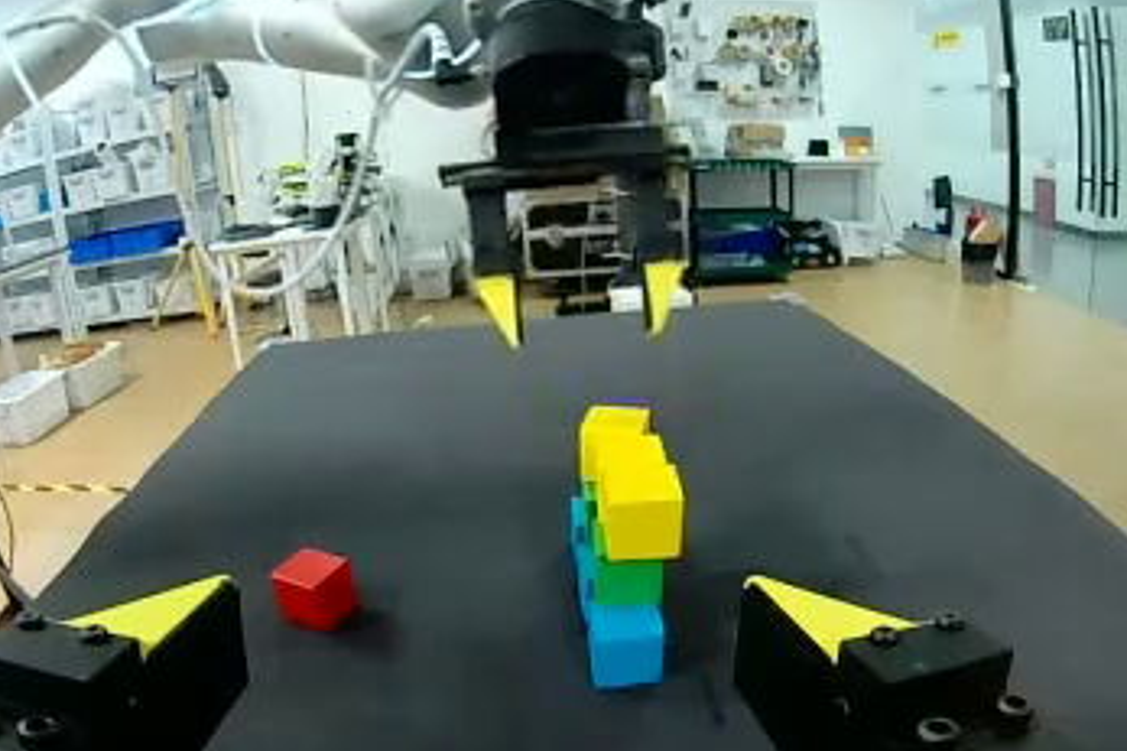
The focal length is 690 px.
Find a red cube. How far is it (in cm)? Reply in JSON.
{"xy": [316, 583], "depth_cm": 31.8}
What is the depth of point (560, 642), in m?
0.307
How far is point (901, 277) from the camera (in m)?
3.827
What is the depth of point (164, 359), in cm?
347.0
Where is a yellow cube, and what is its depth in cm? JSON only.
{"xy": [641, 502], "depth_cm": 26.1}
